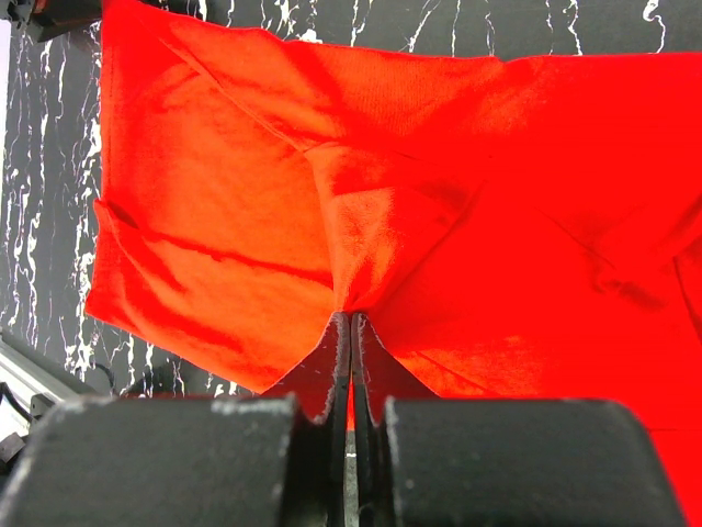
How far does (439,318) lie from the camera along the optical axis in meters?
0.253

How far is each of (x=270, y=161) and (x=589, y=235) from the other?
0.787ft

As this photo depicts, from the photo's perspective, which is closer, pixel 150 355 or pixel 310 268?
pixel 310 268

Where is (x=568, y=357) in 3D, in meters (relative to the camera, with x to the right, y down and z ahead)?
(0.116, 0.048, 0.232)

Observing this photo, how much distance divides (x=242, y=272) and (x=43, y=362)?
0.403 metres

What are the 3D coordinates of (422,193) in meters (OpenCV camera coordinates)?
(0.039, -0.043, 0.246)

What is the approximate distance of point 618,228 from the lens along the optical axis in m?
0.222

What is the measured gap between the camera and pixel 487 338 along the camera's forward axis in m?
0.249

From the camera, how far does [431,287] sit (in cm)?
24.9

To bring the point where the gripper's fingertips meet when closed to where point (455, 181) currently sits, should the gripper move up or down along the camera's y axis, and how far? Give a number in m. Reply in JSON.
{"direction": "up", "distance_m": 0.071}

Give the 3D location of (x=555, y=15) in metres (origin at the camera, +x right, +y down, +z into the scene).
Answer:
(0.114, -0.144, 0.243)

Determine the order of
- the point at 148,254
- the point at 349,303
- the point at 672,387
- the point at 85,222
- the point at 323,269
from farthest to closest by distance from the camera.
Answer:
the point at 85,222 → the point at 148,254 → the point at 323,269 → the point at 672,387 → the point at 349,303

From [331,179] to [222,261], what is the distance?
0.157m

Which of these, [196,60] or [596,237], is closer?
[596,237]

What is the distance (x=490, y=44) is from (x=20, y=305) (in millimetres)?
678

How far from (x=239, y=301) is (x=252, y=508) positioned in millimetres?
354

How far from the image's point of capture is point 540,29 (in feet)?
0.810

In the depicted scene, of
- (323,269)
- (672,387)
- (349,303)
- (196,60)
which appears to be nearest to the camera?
(349,303)

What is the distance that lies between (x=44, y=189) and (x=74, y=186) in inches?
2.97

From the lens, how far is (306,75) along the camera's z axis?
0.312 metres

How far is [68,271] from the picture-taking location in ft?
1.731

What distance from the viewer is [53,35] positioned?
432mm

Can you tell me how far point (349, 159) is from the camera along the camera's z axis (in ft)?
0.905

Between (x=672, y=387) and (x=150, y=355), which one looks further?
(x=150, y=355)

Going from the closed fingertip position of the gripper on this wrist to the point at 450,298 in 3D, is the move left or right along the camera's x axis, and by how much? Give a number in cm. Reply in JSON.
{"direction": "right", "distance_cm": 5.7}

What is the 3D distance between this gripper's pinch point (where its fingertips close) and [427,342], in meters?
0.121

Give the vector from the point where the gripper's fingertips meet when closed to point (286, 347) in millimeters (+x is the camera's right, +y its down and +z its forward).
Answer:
(-53, 44, 197)
